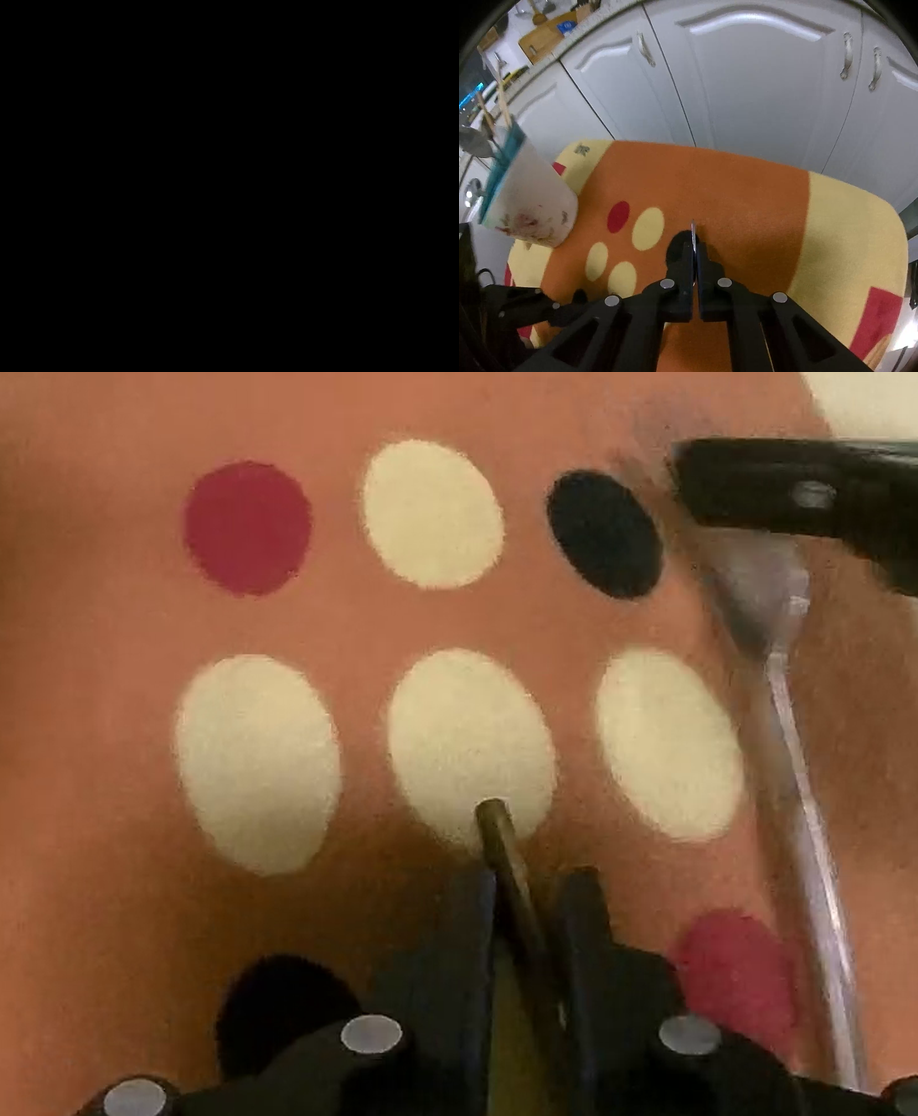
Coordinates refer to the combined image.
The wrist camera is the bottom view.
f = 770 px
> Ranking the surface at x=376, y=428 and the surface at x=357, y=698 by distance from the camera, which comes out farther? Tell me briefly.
The surface at x=376, y=428 is the more distant one.
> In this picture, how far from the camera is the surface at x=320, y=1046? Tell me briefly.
I'd say 3.2 inches.
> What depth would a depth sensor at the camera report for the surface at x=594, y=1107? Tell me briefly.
Its depth is about 2.9 inches.
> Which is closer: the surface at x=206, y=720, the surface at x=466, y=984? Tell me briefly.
The surface at x=466, y=984 is in front.
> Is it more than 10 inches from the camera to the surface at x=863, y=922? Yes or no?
no
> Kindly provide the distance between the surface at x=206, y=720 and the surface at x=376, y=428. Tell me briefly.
It comes to 3.3 inches.
